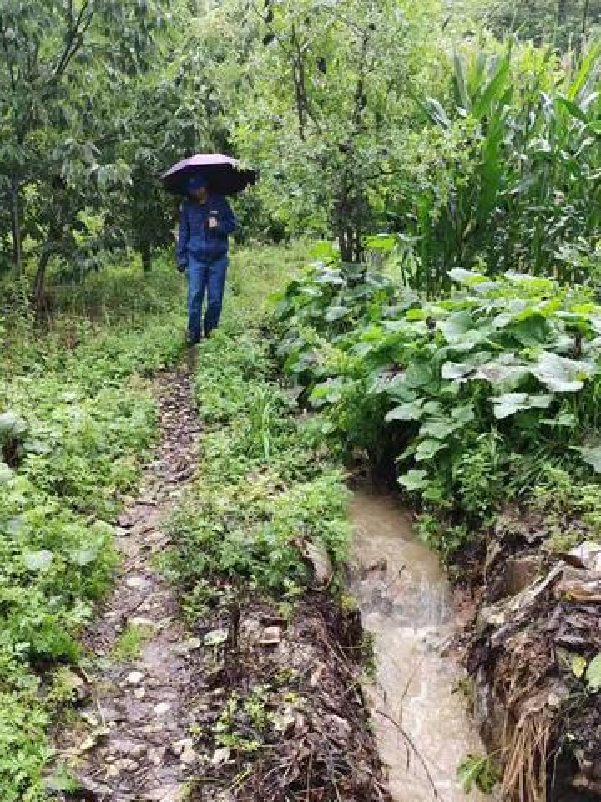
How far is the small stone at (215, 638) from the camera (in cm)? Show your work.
Edges: (203, 641), (228, 634)
Actual span ≈ 11.7 cm
Span in the image = √((228 - 203)² + (641 - 634)²) = 26 px
Focal length ≈ 740 px
Depth = focal length × actual span / span in the image = 740 × 11.7 / 26 = 333.0 cm
